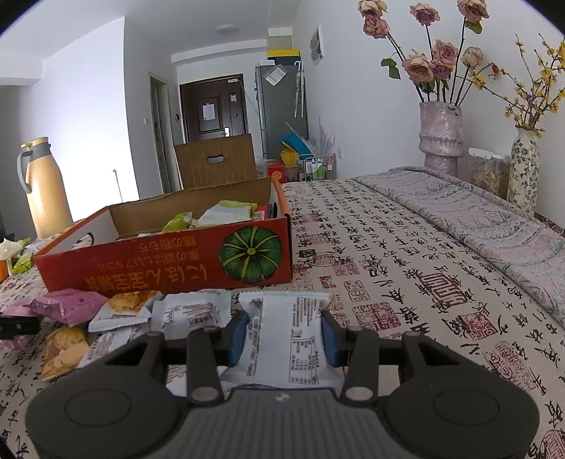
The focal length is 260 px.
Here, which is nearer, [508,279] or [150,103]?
[508,279]

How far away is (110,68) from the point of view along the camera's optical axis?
6.018 ft

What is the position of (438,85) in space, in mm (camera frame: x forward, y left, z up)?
(469, -385, 422)

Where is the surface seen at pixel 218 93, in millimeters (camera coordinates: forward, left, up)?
(3970, 1171, 2909)

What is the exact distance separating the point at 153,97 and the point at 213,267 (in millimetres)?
3933

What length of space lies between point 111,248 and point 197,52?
4.784 m

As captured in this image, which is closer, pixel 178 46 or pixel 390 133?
pixel 390 133

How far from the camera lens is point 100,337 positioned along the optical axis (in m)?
0.177

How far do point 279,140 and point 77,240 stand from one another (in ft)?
9.552

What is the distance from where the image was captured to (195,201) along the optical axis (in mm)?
434

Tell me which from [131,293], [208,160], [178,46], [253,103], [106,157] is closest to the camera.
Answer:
[131,293]

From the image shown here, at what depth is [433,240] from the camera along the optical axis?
321mm

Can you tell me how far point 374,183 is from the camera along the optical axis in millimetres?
608

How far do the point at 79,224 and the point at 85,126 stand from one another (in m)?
2.921

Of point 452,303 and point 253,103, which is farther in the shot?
point 253,103

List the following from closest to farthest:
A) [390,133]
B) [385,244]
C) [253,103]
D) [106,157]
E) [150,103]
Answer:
[385,244] < [390,133] < [106,157] < [150,103] < [253,103]

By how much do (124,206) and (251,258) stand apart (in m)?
0.333

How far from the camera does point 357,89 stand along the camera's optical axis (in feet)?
4.267

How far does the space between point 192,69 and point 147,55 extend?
1406 millimetres

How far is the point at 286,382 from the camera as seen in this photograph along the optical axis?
0.104m

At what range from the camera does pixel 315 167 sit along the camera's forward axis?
194.0cm

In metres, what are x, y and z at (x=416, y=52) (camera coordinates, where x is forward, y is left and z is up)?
(0.393, -0.294, 0.448)

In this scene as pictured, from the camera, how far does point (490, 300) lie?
0.192 metres
